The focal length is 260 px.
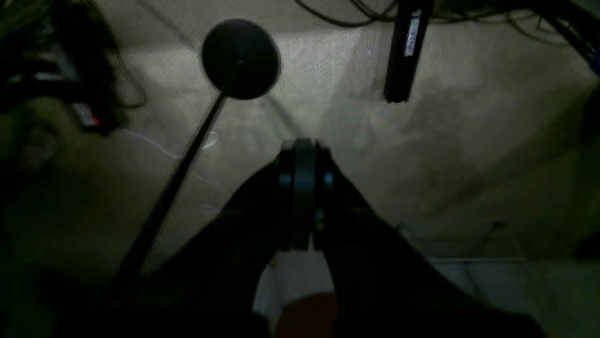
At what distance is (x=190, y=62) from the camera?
313 mm

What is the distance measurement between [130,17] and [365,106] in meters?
0.297

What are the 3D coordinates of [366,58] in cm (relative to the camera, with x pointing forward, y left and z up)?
(30.7, -7.4, 13.6)

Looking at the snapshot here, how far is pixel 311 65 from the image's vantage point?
316 mm

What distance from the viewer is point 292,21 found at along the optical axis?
28.3cm

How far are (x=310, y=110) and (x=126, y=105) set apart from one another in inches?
9.83

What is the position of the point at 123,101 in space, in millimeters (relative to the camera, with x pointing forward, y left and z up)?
(340, 245, 95)

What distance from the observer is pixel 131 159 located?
0.402 meters

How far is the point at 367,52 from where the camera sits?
303 millimetres

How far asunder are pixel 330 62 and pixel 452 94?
16.4cm

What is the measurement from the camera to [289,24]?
285 mm

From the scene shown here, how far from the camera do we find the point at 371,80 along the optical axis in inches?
12.77

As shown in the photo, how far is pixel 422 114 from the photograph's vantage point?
0.351 meters

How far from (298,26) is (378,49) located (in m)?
0.097

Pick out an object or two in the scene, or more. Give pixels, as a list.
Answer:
- slanting rod [193, 150]
- dark upright post [402, 51]
